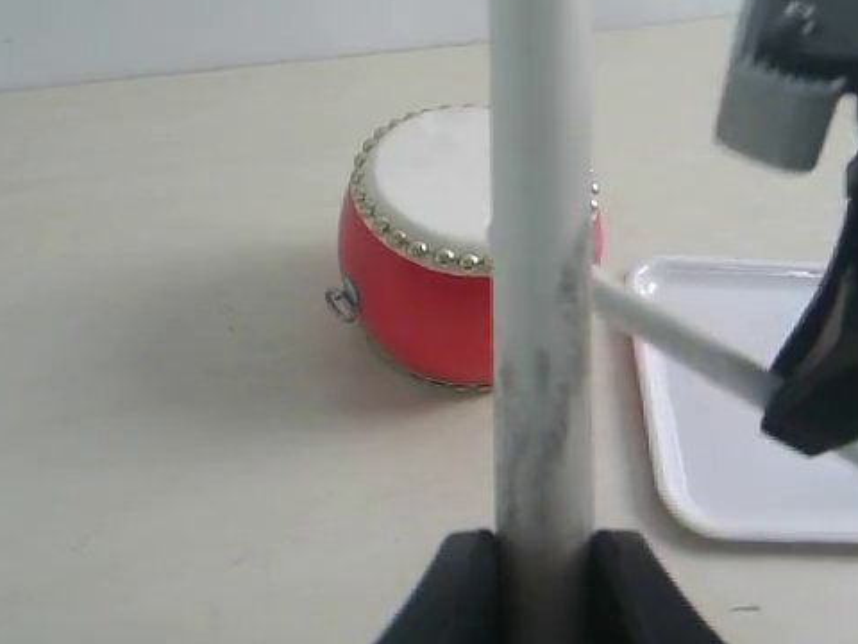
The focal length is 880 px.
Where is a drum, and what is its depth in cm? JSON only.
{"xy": [417, 265], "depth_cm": 40.3}
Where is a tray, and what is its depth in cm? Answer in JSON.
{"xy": [730, 482], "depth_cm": 45.6}
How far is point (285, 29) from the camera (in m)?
0.627
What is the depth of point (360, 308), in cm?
44.6
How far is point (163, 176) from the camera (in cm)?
55.6
